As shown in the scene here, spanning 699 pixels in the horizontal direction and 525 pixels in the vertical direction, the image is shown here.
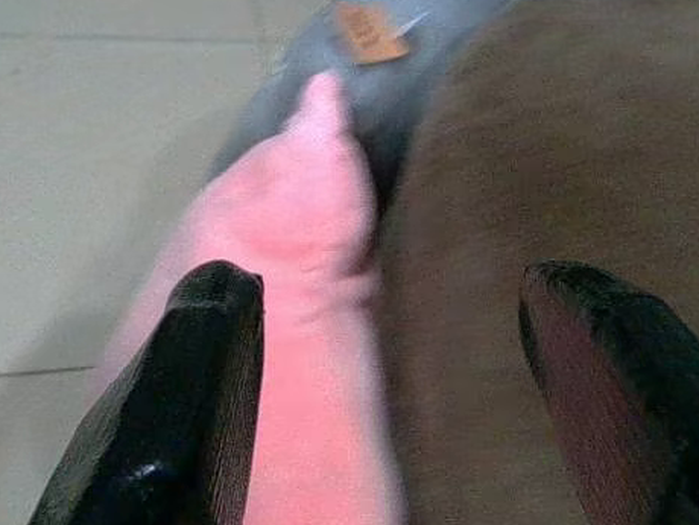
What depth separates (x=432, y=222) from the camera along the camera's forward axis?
268mm

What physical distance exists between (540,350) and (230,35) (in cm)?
89.9

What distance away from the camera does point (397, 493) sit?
0.216 m

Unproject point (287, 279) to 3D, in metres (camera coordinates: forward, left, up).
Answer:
(0.273, 0.027, -0.007)

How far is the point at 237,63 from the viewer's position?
867 millimetres

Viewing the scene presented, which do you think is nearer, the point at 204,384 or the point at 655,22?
the point at 204,384

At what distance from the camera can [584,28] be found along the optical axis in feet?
1.179

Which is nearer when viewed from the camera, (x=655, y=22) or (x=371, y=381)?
(x=371, y=381)

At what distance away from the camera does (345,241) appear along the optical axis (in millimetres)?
288

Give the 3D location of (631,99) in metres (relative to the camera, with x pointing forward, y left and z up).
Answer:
(0.303, -0.141, 0.081)

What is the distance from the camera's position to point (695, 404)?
0.064 metres

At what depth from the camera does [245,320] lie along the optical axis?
8.0 centimetres

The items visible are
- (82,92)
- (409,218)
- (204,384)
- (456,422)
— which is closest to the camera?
(204,384)

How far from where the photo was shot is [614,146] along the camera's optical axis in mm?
279

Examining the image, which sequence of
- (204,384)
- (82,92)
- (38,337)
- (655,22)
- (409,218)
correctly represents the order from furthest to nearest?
(82,92), (38,337), (655,22), (409,218), (204,384)

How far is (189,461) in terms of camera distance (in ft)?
0.194

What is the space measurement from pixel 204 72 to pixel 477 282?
712 millimetres

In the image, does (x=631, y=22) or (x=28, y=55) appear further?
(x=28, y=55)

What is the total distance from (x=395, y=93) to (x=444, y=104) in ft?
0.203

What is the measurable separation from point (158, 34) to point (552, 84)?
0.725 metres

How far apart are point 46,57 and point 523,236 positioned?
0.801 m

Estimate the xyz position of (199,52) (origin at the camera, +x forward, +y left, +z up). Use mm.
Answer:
(872, 216, 302)
